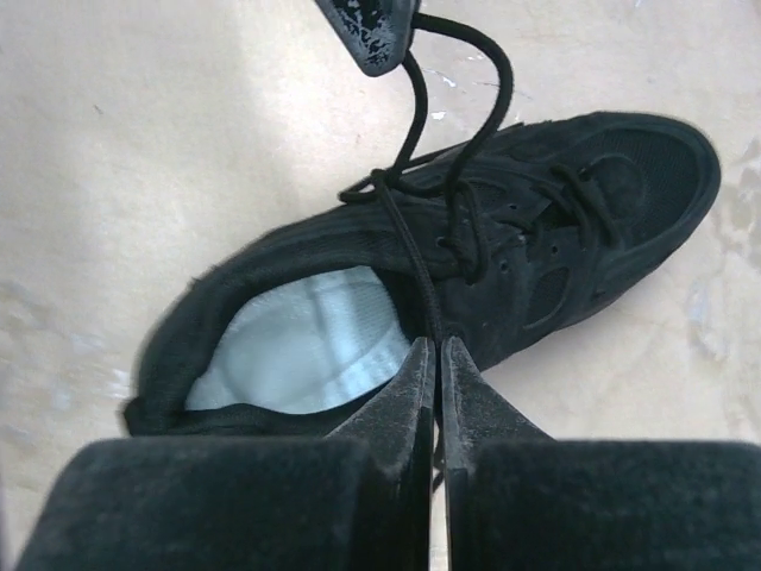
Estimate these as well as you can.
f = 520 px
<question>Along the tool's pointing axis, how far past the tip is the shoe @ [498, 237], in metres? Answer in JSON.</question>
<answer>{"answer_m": 0.045}</answer>
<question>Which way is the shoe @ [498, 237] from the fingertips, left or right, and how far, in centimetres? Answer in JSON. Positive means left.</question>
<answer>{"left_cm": -2.1}</answer>
